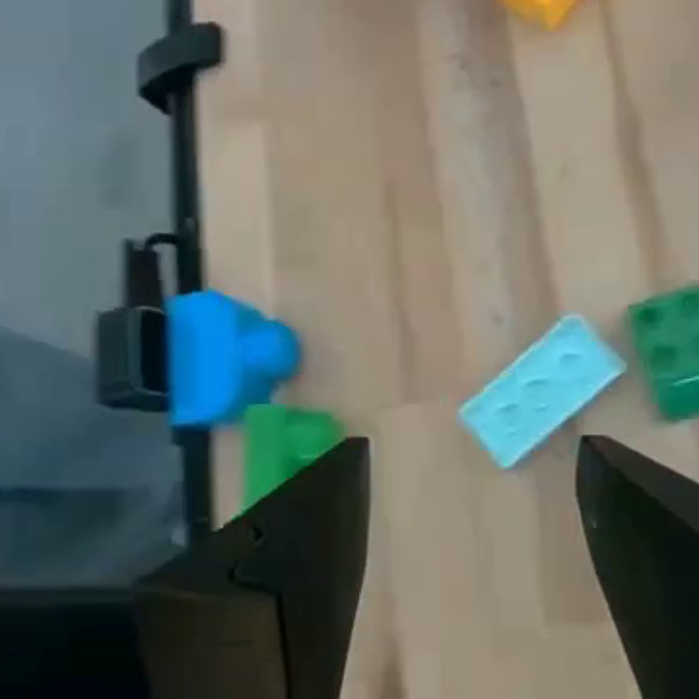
Report fingertip-to-green brick @ (684, 348) range. Answer in mm. Answer: about 160 millimetres
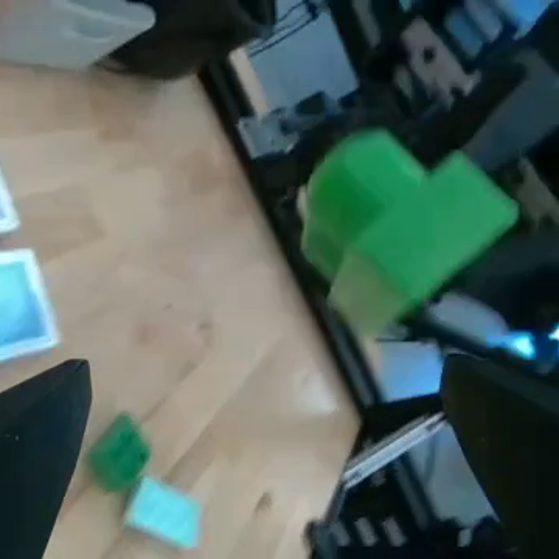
Report fingertip-to-grey bin @ (59, 33) range. Answer in mm. Answer: about 353 millimetres
